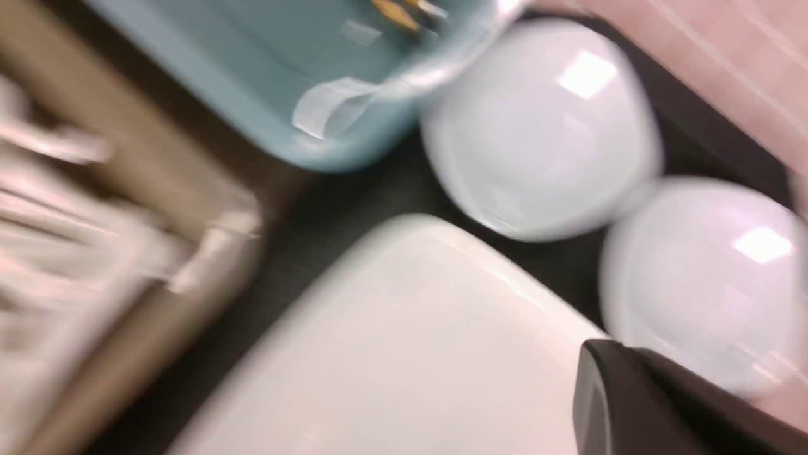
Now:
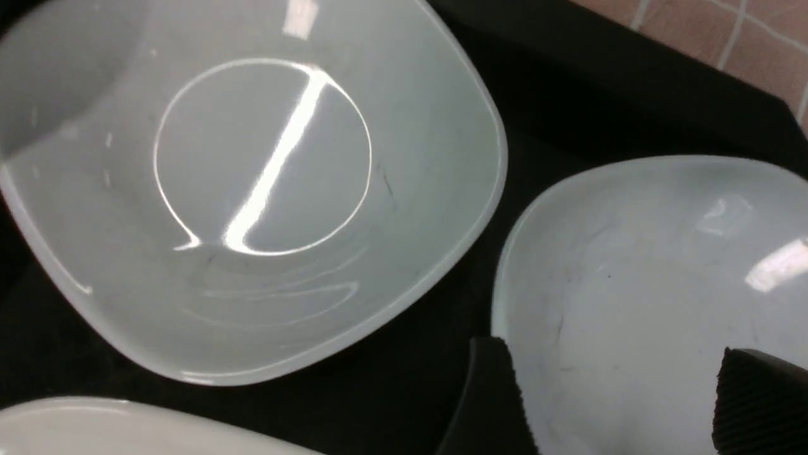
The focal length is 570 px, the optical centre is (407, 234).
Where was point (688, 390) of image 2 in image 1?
[693, 290]
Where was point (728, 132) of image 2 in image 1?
[747, 163]
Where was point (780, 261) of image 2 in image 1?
[757, 237]
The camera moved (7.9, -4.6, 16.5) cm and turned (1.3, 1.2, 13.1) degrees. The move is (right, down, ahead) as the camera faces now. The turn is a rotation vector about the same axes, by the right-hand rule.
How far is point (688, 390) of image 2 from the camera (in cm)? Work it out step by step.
Same point in image 1: (693, 290)
Lens distortion: small
Corrected for the turn = (693, 290) rotated by (-1.3, -1.2, -13.1) degrees = (685, 238)
Parallax in y = 238 − 390 = -152 px
Pixels from centre = 238 − 234 = 4 px
Depth = (focal length × move down − pixels from centre × move ahead) / parallax = (570 × (-4.6) − 4 × 16.5) / (-152) = (-2622 − 66) / (-152) = -2688 / (-152) = 17.7 cm
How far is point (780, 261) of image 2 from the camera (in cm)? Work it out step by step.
Same point in image 1: (757, 237)
Lens distortion: small
Corrected for the turn = (757, 237) rotated by (-1.3, -1.2, -13.1) degrees = (734, 173)
Parallax in y = 173 − 261 = -88 px
Pixels from centre = 173 − 234 = -61 px
Depth = (focal length × move down − pixels from centre × move ahead) / parallax = (570 × (-4.6) − (-61) × 16.5) / (-88) = (-2622 − (-1006.5)) / (-88) = -1615.5 / (-88) = 18.4 cm
